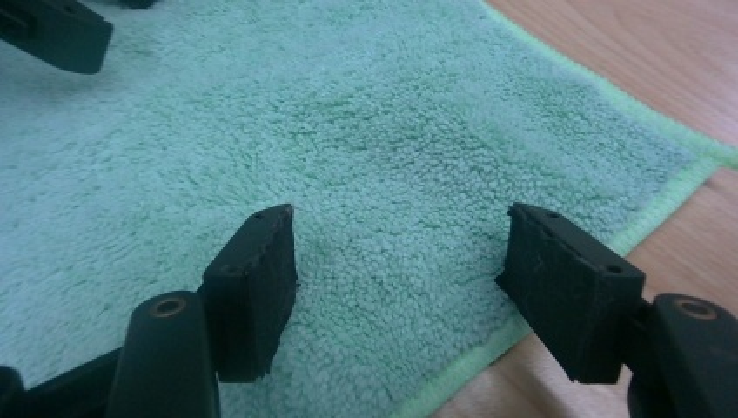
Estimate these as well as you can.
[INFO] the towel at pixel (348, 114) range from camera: 0.126 m.
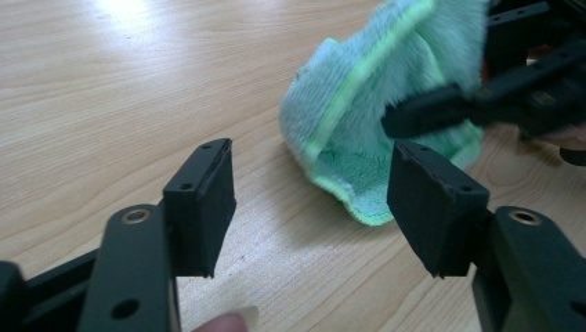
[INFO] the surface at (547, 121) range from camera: 0.122 m.
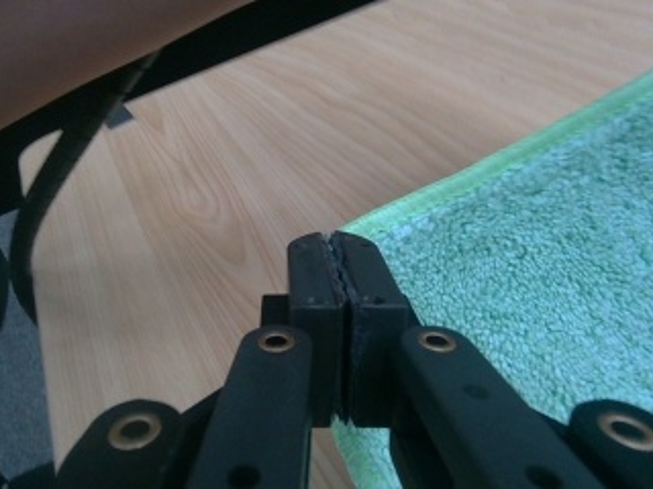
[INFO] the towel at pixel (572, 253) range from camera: 0.190 m.
